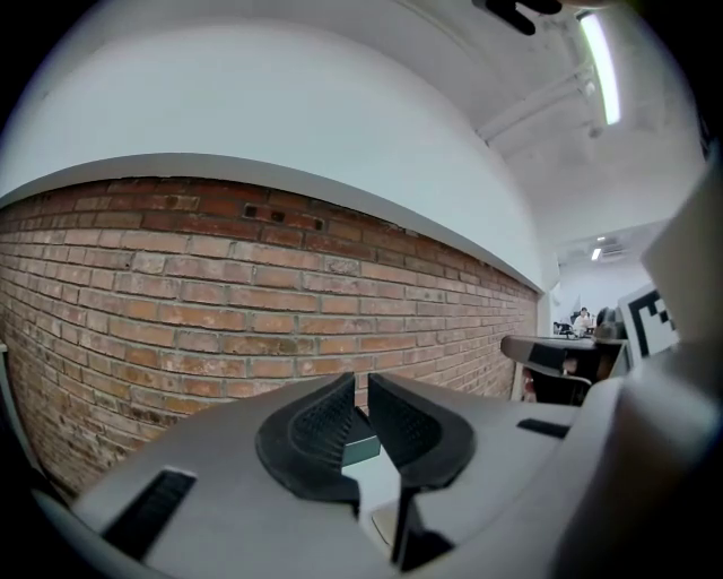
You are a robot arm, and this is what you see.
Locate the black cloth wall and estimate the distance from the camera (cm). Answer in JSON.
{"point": null, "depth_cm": null}

